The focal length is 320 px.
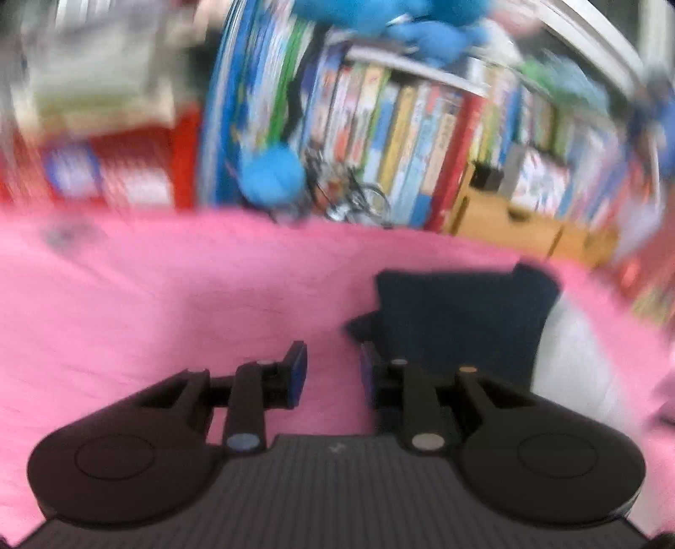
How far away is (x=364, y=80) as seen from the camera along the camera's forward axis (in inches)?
13.73

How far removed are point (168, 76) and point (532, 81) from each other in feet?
1.856

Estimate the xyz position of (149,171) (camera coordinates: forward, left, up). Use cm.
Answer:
(31.4, 22.3, 12.1)

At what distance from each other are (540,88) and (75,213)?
75.4cm

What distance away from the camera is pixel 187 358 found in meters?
0.204

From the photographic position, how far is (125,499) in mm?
36

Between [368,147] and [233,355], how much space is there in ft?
1.071

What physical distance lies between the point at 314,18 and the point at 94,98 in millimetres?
261

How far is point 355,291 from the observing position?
31.2 cm

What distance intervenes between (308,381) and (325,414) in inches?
1.13

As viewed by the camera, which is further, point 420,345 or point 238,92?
point 238,92

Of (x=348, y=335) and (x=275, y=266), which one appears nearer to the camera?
(x=348, y=335)

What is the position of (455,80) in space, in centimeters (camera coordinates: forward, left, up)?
(35.0, -16.2, 26.3)

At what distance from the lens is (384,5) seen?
0.926 ft

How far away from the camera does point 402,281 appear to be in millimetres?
246

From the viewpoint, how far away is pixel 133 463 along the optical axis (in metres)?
0.045

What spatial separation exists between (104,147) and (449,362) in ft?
1.375

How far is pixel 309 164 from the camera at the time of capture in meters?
0.392

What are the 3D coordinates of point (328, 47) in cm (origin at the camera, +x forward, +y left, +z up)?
(30.9, 1.0, 27.0)

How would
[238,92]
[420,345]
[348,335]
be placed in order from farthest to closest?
[238,92], [348,335], [420,345]

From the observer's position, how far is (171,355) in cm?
20.2

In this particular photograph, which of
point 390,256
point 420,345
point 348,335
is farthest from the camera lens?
point 390,256

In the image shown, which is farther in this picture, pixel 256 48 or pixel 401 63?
pixel 401 63
